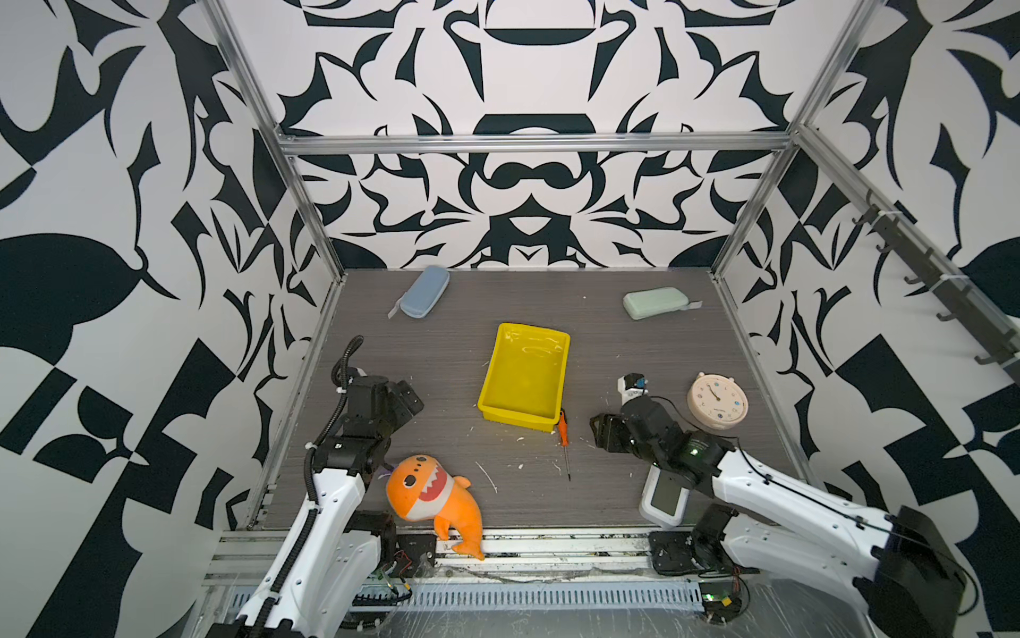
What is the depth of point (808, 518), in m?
0.47
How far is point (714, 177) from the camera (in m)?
1.04
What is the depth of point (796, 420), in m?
0.95
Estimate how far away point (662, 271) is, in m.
1.28
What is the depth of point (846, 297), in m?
0.81
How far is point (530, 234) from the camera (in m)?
1.19
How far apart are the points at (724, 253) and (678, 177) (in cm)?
31.4
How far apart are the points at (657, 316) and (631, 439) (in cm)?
51.3
